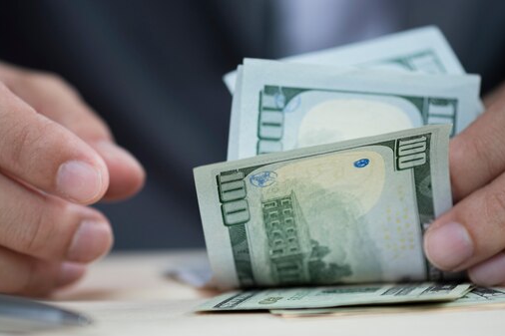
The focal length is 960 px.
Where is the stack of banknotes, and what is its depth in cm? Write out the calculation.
Location: (338, 176)
Edges: (249, 308), (437, 30)
Size in the image = √((437 - 249)² + (308 - 30)²) = 336 px
True size ≈ 8.8 cm
Depth = focal length · true size / size in the image = 960 · 8.8 / 336 = 25.1 cm
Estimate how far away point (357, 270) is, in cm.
25.5
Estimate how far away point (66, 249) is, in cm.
25.9
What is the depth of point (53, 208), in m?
0.26
